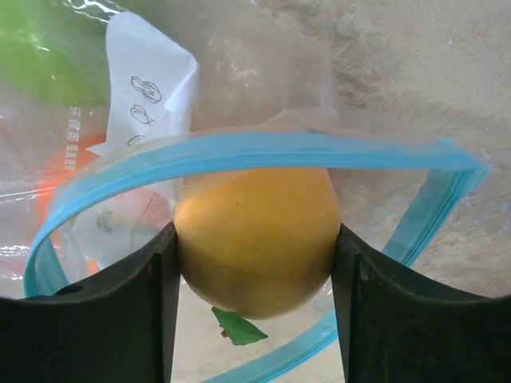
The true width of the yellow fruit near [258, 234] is 63 mm.
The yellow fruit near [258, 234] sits 113 mm from the camera.
